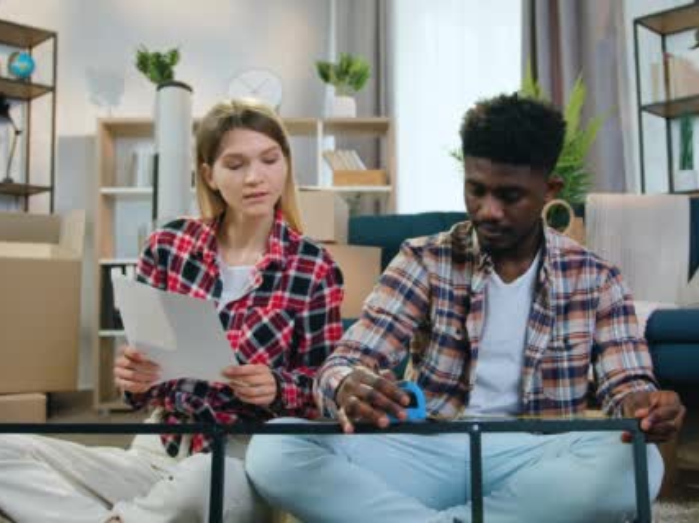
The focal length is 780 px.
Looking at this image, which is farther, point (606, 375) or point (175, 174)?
point (175, 174)

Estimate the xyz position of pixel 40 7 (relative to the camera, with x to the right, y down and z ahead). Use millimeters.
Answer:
(-1499, -1236, 3843)

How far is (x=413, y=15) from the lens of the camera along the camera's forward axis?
415 cm

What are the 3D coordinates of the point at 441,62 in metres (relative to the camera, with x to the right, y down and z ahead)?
(0.48, -1.05, 4.06)

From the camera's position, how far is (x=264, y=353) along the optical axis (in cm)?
121

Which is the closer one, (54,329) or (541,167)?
(541,167)

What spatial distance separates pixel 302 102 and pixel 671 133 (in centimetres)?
193

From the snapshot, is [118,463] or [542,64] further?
[542,64]

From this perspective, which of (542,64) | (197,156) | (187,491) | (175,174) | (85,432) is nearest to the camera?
(85,432)

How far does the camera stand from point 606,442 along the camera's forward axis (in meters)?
0.93

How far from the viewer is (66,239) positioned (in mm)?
2612

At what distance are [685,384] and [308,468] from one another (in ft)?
5.72

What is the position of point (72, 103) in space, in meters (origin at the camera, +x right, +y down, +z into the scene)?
(-1.37, -0.79, 3.93)

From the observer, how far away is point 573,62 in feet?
11.5

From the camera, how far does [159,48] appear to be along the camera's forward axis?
4.08m

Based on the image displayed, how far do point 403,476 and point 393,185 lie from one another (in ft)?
9.35

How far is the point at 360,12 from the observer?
4.28 meters

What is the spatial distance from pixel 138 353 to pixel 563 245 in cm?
63

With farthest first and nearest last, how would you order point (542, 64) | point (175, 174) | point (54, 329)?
point (542, 64) > point (54, 329) > point (175, 174)

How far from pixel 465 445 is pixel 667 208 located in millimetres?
1890

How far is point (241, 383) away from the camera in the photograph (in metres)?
1.06

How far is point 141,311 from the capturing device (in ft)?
3.17

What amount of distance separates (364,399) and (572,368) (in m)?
0.41
